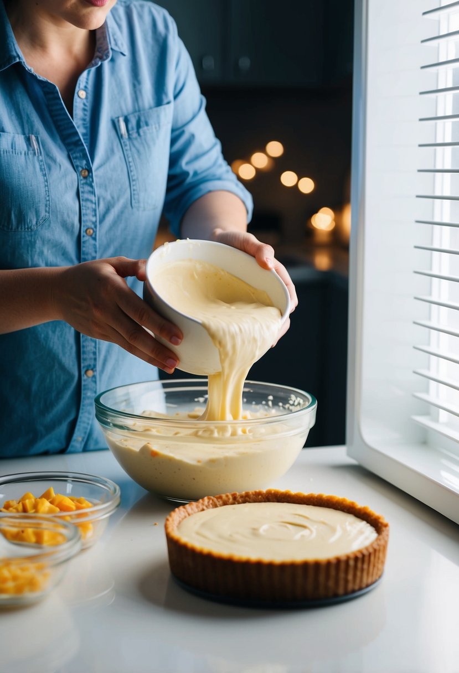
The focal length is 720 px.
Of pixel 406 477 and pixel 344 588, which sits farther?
pixel 406 477

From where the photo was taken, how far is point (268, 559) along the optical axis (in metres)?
0.75

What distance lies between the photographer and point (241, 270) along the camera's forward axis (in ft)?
3.54

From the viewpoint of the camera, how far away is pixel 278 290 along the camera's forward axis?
104 centimetres

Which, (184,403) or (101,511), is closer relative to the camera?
(101,511)

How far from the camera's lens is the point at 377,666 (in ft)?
2.19

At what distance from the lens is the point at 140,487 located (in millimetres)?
1114

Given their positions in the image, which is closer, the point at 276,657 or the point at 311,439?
the point at 276,657

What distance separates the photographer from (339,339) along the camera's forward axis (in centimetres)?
299

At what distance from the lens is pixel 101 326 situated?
40.1 inches

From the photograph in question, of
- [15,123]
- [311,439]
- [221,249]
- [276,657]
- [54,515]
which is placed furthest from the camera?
[311,439]

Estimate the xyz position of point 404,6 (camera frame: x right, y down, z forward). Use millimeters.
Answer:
(274, -518, 1135)

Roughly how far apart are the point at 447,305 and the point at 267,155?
8.32 feet

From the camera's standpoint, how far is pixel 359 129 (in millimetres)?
1161

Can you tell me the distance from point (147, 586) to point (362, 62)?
841 millimetres

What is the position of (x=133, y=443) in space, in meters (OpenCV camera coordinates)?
(-0.13, 0.15, 1.02)

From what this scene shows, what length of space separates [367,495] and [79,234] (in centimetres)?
70

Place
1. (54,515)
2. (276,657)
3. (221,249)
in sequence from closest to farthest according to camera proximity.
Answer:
(276,657) < (54,515) < (221,249)

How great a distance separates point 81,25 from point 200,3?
6.53 ft

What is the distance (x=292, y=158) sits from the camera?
3465 mm

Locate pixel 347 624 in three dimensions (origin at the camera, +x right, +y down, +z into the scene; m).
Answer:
(0.12, 0.29, 0.73)

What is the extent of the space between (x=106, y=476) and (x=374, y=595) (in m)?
0.52

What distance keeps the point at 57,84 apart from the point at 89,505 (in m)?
0.81
